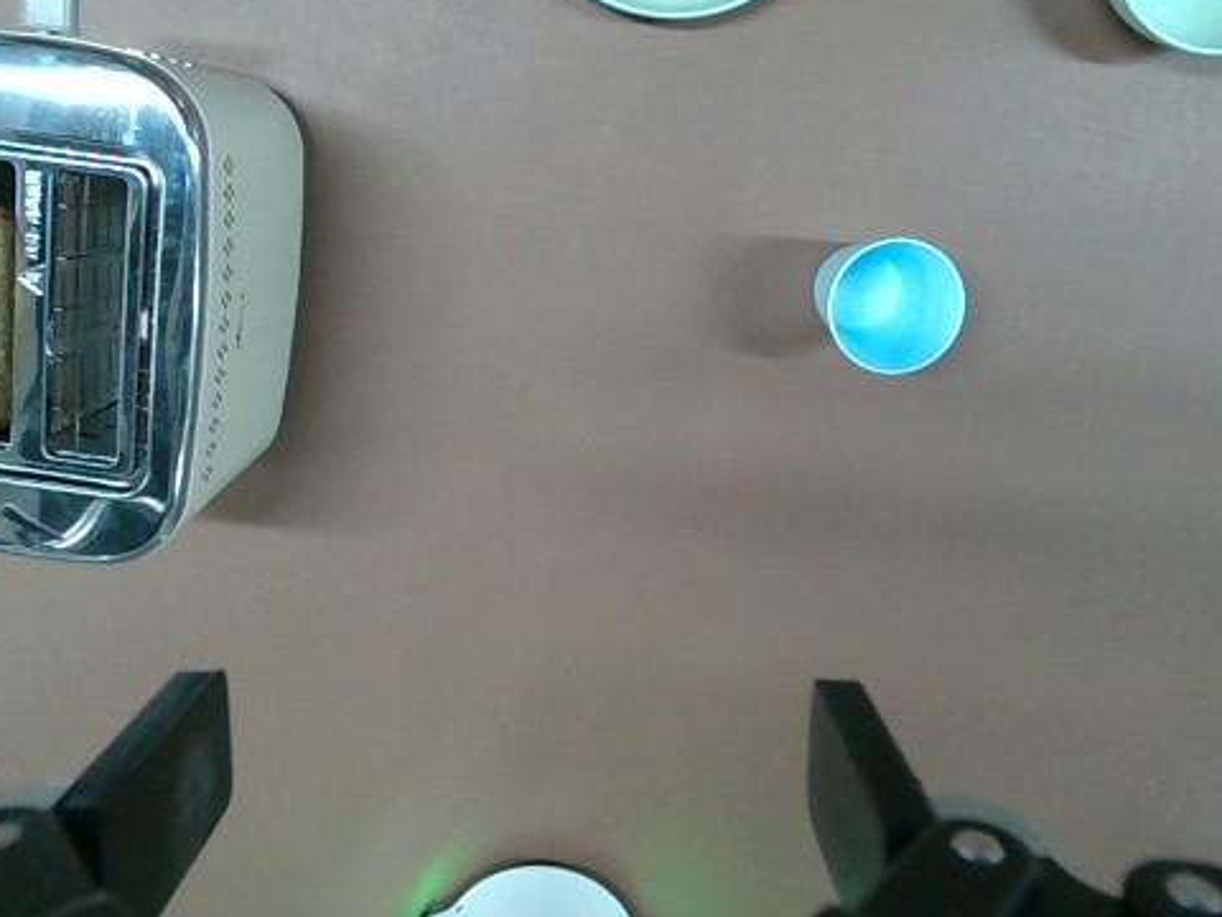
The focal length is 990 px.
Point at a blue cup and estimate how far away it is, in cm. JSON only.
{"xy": [889, 296], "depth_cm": 61.3}
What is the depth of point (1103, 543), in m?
0.67
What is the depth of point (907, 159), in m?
0.62
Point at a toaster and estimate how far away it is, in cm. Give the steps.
Pixel: (148, 171)
Edge pixels: (74, 559), (97, 45)
Apparent span = √((97 - 74)² + (559 - 45)²) = 515 px
Physical span ≈ 24.9 cm
Distance = focal length · physical span / apparent span = 990 · 24.9 / 515 = 47.9 cm
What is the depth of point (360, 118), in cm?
61.9
